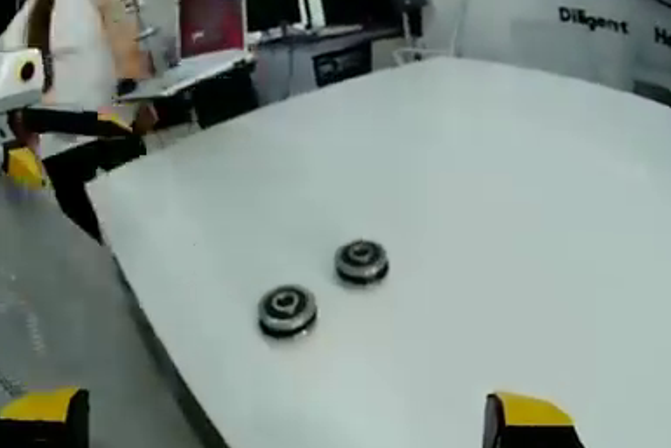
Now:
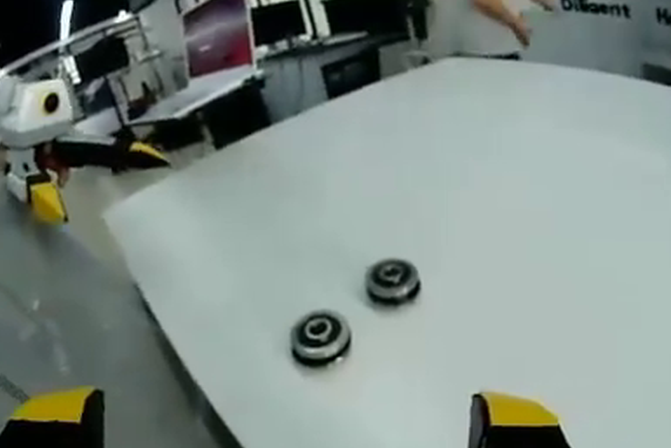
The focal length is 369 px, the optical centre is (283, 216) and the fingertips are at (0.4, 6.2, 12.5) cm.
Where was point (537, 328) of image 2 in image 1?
[503, 317]
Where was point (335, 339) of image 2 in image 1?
[301, 311]
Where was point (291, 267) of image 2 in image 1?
[265, 243]
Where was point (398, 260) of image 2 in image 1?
[368, 242]
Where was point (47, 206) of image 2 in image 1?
[26, 171]
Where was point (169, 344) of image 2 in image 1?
[142, 312]
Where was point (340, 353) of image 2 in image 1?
[305, 325]
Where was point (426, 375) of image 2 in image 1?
[389, 352]
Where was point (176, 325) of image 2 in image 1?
[149, 295]
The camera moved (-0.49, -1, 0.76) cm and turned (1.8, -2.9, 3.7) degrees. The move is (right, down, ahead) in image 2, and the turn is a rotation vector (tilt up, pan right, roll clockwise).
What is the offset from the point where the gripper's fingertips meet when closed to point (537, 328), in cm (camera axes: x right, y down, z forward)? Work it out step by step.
Same point in image 1: (503, 317)
Lens distortion: too large to triangulate
Depth ~ 20.5 cm
Right of the camera ~ 17.9 cm
Down from the camera ~ 7.9 cm
Offset = (right, down, depth) - fingertips = (17.9, 7.9, 20.5) - (0.4, 6.2, 12.5) = (17.5, 1.7, 8.0) cm
Would the fingertips close on that exact spot? no
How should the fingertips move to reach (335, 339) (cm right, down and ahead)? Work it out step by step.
Same point in image 1: (301, 311)
Lens distortion: too large to triangulate
Depth ~ 23.5 cm
Right of the camera ~ 3.5 cm
Down from the camera ~ 8.2 cm
Offset = (right, down, depth) - fingertips = (3.5, 8.2, 23.5) - (0.4, 6.2, 12.5) = (3.1, 2.0, 11.0) cm
Would the fingertips close on that exact spot? no
